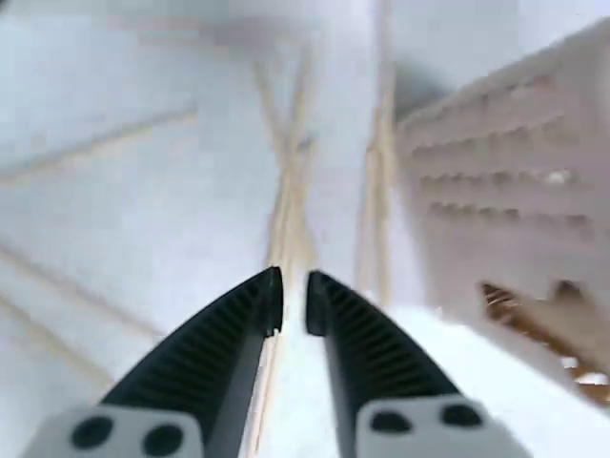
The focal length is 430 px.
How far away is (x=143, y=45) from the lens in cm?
23.5

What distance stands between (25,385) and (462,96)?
0.26m

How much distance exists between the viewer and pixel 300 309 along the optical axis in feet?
0.84

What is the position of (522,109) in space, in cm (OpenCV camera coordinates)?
(7.1, -4.1, 14.7)

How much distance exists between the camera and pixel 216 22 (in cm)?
24.4

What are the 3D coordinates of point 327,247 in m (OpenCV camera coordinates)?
(0.008, 0.011, 0.257)

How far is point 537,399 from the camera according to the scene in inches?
11.60

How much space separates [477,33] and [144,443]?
302 millimetres

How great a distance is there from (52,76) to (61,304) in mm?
119

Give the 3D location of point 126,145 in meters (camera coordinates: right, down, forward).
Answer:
(-0.102, -0.045, 0.232)

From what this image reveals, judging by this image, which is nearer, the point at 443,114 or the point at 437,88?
the point at 443,114

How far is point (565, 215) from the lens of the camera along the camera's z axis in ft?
0.47

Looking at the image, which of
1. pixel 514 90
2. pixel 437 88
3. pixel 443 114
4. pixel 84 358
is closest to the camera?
pixel 514 90

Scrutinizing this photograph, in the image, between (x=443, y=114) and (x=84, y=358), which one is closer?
(x=443, y=114)

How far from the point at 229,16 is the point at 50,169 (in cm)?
12.8

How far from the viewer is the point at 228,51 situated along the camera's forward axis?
24.5cm

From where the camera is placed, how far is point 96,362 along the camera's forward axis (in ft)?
0.76

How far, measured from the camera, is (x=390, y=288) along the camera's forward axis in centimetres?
26.7

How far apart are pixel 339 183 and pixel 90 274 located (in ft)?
0.48

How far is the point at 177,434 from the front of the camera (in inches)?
2.81

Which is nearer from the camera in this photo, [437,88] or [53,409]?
[53,409]

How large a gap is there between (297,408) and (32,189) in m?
0.19

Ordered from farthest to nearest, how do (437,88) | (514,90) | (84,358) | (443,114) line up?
(437,88) > (84,358) > (443,114) > (514,90)
